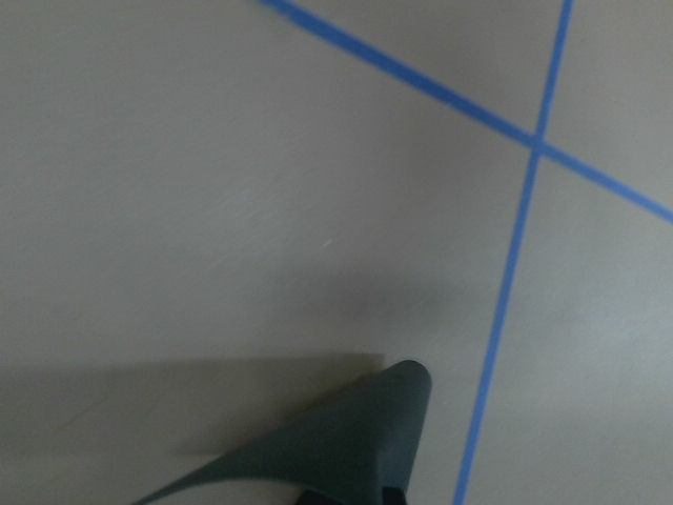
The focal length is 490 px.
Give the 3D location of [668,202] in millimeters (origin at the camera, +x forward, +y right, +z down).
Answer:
(436, 299, -44)

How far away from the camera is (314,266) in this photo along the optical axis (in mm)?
267

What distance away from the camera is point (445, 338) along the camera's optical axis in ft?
1.05

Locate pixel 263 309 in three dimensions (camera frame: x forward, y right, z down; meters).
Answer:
(0.255, -0.038, 0.031)

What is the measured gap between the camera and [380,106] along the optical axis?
27.8cm

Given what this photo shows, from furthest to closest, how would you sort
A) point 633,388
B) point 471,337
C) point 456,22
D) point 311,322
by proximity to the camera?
point 633,388, point 471,337, point 456,22, point 311,322

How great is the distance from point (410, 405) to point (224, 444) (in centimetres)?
10.0

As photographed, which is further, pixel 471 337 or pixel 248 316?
pixel 471 337

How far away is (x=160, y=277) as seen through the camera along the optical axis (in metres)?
0.23

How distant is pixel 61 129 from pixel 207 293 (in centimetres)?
9.5

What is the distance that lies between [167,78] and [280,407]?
17.6 centimetres

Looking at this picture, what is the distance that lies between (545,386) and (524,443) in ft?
0.15

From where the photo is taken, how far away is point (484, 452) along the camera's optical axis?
0.35 m

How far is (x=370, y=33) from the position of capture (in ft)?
0.88

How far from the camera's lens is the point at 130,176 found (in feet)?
0.71

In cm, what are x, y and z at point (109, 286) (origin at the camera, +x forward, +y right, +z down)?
(21.7, -10.2, 1.6)

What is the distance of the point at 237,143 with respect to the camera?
0.24 meters

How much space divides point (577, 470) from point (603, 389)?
7.1cm

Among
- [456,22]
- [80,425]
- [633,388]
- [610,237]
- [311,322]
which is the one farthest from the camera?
[633,388]

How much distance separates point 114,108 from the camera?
21.1 cm

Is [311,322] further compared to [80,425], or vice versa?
[311,322]

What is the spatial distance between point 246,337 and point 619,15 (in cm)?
38.1
